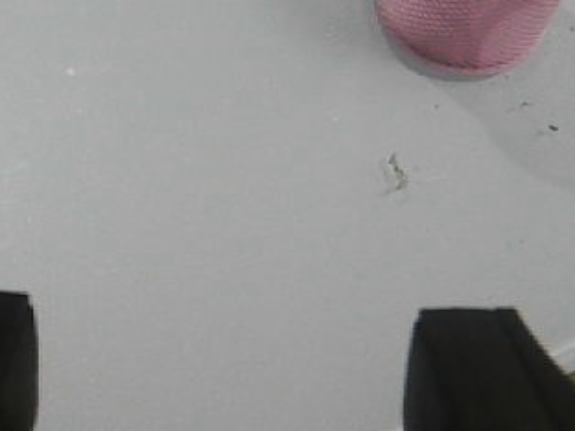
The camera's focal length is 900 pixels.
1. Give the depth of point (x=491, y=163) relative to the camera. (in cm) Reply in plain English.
Roughly 40.2 centimeters from the viewpoint.
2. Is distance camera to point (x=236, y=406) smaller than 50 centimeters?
yes
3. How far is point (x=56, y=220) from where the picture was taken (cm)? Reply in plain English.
That's 36.9 centimeters.
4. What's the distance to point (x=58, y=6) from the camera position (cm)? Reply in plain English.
Its depth is about 41.3 centimeters.
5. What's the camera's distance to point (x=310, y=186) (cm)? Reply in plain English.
38.8 centimeters.
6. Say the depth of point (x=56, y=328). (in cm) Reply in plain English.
35.1 centimeters.
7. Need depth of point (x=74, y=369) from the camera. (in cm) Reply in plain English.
Around 34.5 centimeters.
